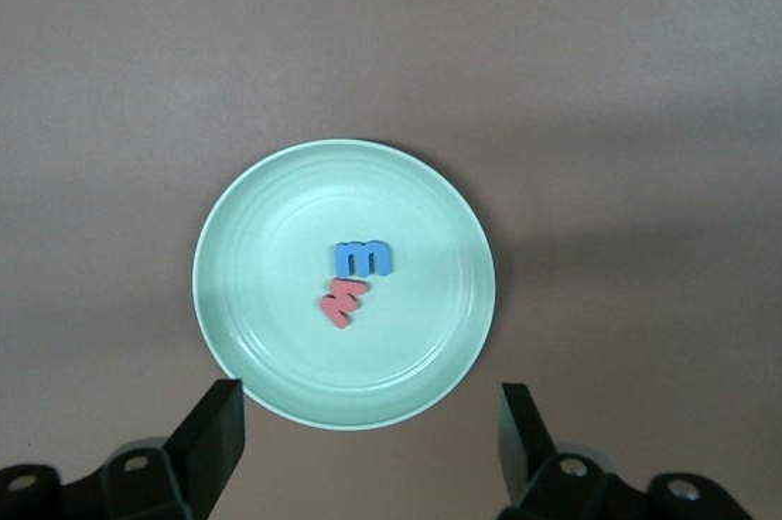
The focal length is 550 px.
How far does the arm still need to advance before the fingertips are even with the green plate @ (253,362)? Use cm. No need to be exact. Leave out the unit.
22
What direction, left or right, puts the gripper in line with the green plate @ (253,362)?
left
